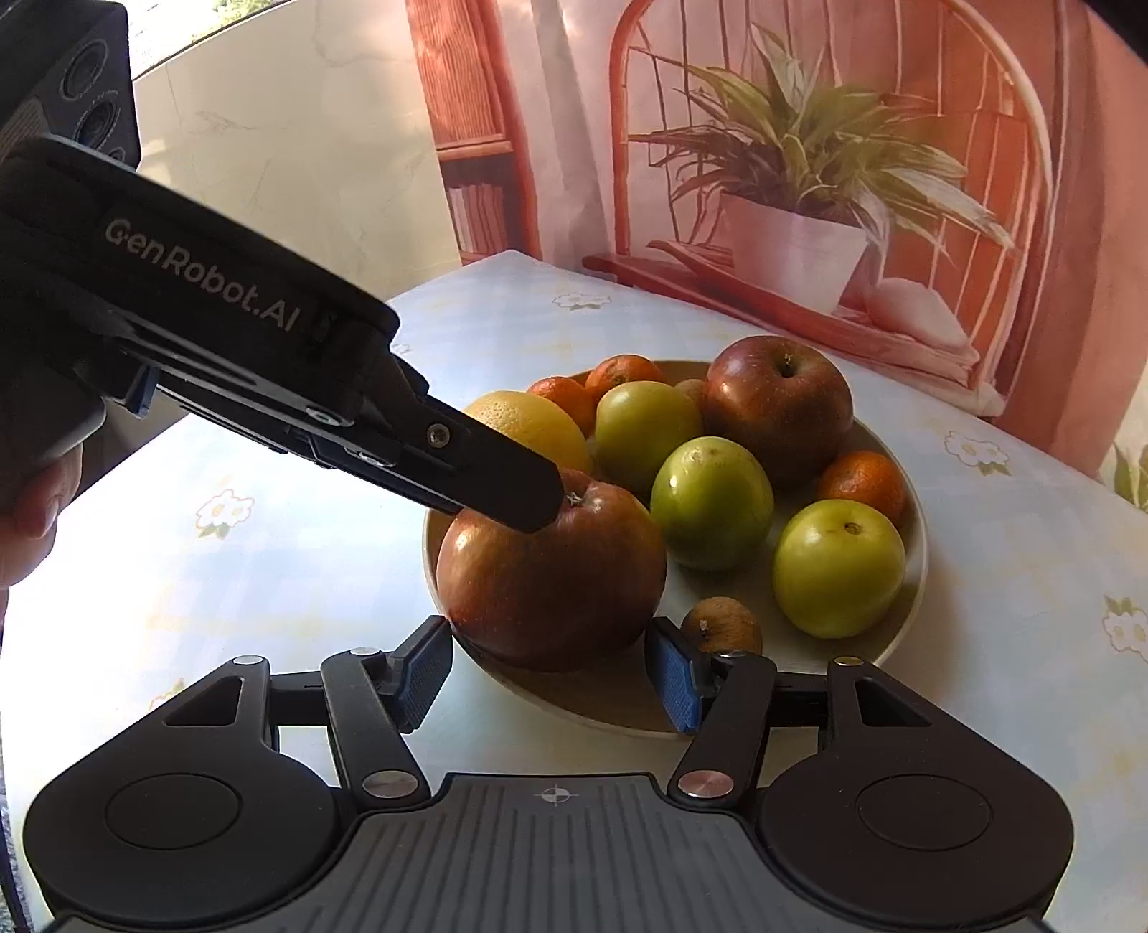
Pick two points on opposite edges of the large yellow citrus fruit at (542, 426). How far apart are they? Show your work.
Actual size ~ 4.6 cm
Endpoints: (485, 394), (588, 451)
Apparent size = sqrt((588 - 485)**2 + (451 - 394)**2) = 118 px
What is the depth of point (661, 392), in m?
0.203
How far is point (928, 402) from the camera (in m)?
0.265
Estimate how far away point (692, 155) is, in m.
0.394
